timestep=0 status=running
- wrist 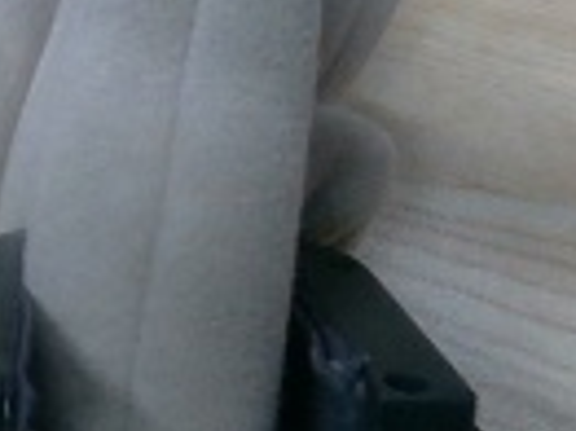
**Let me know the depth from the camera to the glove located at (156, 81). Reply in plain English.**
The distance from the camera to the glove located at (156, 81) is 8.6 cm.

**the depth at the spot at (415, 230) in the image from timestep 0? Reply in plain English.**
The depth of the spot at (415, 230) in the image from timestep 0 is 13.2 cm.

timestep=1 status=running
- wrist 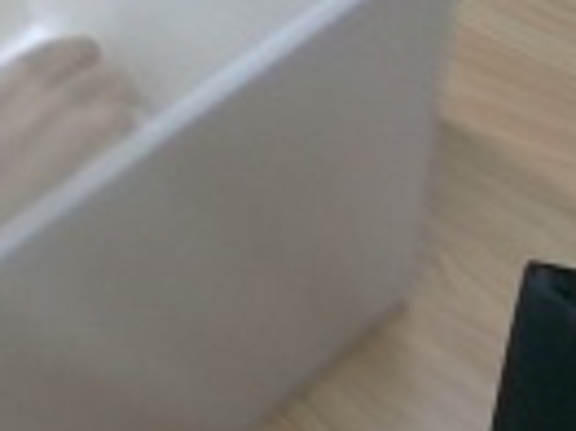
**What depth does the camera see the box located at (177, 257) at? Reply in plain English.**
The estimated depth of the box located at (177, 257) from the camera is 20.8 cm.

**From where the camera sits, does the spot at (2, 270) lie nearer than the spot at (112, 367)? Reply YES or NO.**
YES

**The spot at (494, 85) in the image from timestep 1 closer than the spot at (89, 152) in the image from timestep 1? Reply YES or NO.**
NO

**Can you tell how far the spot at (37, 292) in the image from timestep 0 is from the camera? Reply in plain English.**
The spot at (37, 292) in the image from timestep 0 lies at roughly 8.8 cm from the camera.

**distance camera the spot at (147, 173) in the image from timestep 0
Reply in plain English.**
By my estimate, the spot at (147, 173) in the image from timestep 0 is 8.6 cm from the camera.

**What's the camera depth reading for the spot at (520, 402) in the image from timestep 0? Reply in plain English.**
The range from the camera to the spot at (520, 402) in the image from timestep 0 is 12.1 cm.

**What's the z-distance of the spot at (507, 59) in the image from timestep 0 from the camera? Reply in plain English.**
Seen from the camera, the spot at (507, 59) in the image from timestep 0 lies at a depth of 14.7 cm.

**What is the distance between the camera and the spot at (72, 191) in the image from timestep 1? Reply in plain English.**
Looking through the camera, the spot at (72, 191) in the image from timestep 1 is about 17.1 cm away.

